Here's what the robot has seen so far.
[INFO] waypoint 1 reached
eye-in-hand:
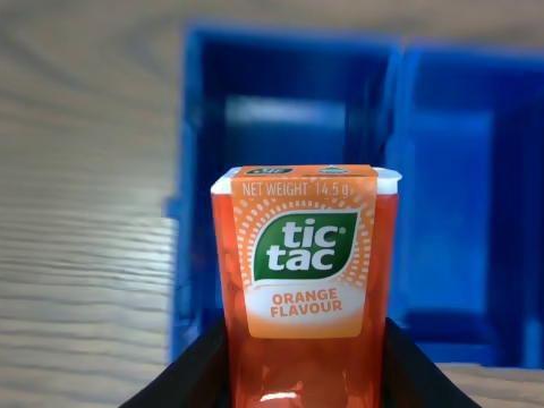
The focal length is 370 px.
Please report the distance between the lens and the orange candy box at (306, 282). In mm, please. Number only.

71

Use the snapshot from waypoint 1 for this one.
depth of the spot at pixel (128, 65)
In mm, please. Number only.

247

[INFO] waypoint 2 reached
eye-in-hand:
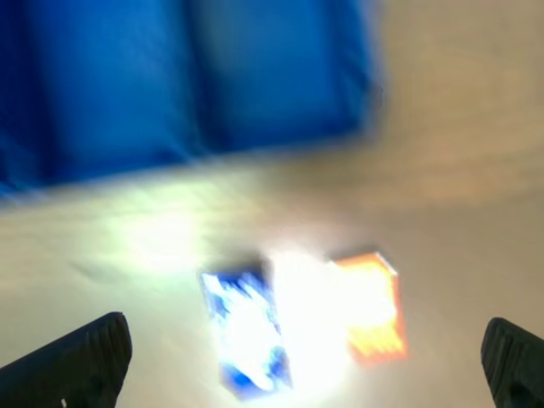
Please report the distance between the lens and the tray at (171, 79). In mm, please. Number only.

252

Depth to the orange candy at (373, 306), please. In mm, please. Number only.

261

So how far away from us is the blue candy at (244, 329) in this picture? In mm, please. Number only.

244

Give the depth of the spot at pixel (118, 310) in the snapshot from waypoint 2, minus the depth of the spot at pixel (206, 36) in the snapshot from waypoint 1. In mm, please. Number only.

97

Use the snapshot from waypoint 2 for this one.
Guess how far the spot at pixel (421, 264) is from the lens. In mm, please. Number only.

261

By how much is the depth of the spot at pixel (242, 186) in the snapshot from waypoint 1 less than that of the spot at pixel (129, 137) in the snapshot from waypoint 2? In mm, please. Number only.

184

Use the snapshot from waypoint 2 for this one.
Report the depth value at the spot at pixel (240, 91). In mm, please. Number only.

253

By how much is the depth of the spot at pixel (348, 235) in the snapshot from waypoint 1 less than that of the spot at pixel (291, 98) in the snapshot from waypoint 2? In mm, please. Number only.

184

